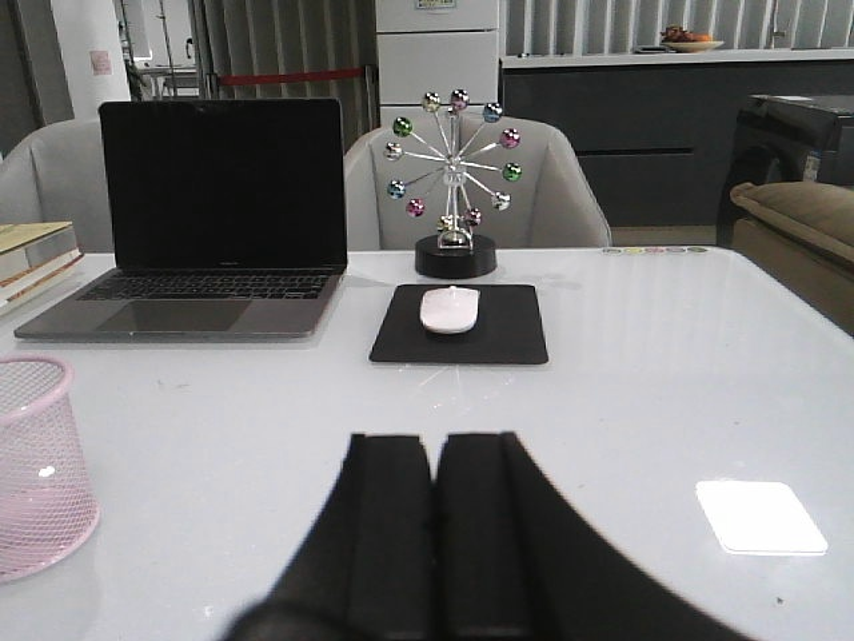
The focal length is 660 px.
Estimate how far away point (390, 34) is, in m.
3.035
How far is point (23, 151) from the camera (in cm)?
115.7
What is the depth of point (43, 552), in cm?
36.8
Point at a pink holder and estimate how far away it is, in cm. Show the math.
Pixel: (48, 506)
Opposite edges: (49, 357), (49, 565)
Apparent span = 565 - 357 = 208 px
True span ≈ 11.9 cm
Distance = focal length * true span / apparent span = 660 * 11.9 / 208 = 37.8 cm
